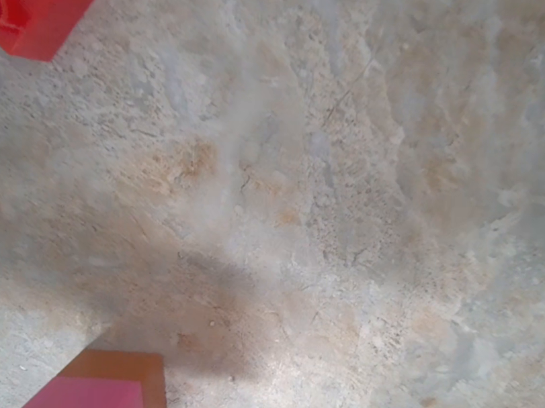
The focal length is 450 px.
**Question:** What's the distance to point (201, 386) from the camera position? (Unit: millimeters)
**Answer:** Roughly 171 millimeters.

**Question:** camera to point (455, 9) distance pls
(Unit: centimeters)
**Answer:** Roughly 13.7 centimeters.

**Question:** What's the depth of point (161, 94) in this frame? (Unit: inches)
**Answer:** Roughly 6.0 inches.

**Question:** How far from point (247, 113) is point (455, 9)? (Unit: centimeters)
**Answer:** Roughly 6.9 centimeters.

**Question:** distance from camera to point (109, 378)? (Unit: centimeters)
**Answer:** Roughly 15.5 centimeters.

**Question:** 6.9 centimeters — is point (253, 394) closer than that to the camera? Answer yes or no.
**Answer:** No.

